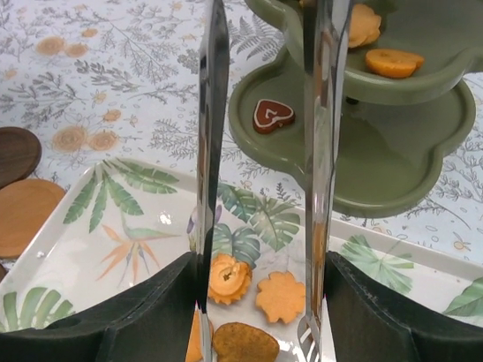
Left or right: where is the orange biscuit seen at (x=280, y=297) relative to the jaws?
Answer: right
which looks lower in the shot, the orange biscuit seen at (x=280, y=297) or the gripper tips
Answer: the orange biscuit seen at (x=280, y=297)
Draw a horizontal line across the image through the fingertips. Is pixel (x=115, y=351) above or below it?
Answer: below
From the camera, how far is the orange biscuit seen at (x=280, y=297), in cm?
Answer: 28.7
